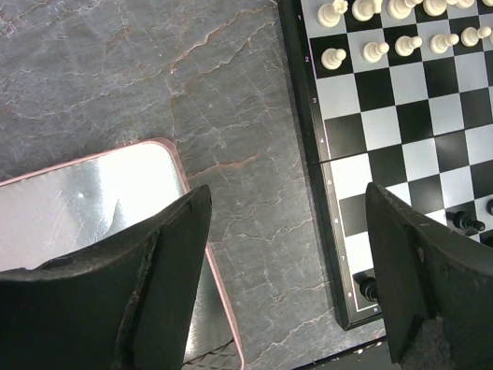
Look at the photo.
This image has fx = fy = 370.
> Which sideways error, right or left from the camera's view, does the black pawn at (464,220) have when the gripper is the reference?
right
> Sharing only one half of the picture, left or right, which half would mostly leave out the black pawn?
left
